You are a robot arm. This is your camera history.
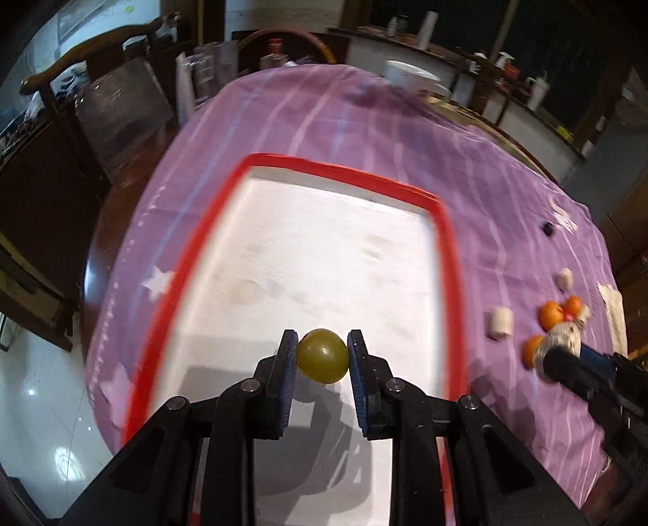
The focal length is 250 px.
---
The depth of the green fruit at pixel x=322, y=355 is 10.6 centimetres.
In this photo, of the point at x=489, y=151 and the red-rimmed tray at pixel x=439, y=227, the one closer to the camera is the red-rimmed tray at pixel x=439, y=227.
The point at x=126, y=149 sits 39.3 centimetres from the camera.
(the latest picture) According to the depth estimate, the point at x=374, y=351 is 17.0 centimetres from the camera.
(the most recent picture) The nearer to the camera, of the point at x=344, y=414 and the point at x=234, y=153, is the point at x=344, y=414.
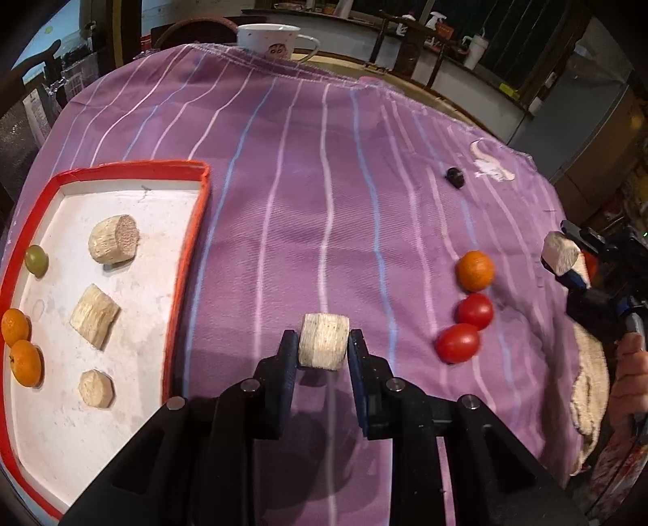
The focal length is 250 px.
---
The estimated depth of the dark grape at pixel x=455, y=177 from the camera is 26.0 centimetres.
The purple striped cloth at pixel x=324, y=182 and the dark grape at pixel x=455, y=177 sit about 17.6 centimetres from each other.
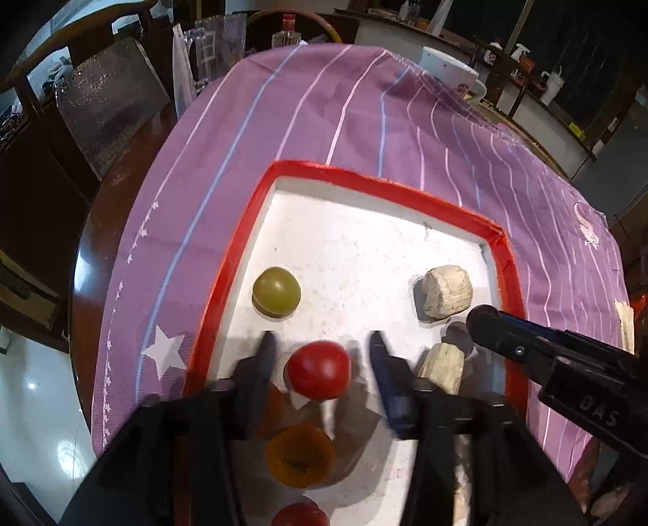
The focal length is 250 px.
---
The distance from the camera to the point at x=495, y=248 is 17.9 centimetres.
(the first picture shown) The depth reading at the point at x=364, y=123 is 30.7 centimetres.
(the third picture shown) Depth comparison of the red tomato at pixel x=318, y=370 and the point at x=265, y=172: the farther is the point at x=265, y=172.
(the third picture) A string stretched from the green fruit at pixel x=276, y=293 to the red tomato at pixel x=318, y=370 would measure 4.6 centimetres.
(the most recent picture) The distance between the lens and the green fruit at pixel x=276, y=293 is 13.0 centimetres.
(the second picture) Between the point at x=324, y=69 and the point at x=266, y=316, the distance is 54.5 centimetres.
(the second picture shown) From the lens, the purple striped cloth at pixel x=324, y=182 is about 20.9 centimetres away.
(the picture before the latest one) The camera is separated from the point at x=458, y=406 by 6.2 centimetres.
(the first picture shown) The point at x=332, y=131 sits 27.3 centimetres from the camera.
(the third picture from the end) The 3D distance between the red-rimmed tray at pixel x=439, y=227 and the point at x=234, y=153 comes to 23.0 centimetres.
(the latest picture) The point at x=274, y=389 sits 11.1 centimetres from the camera.
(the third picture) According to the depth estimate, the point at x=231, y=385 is 8.0 centimetres from the camera.
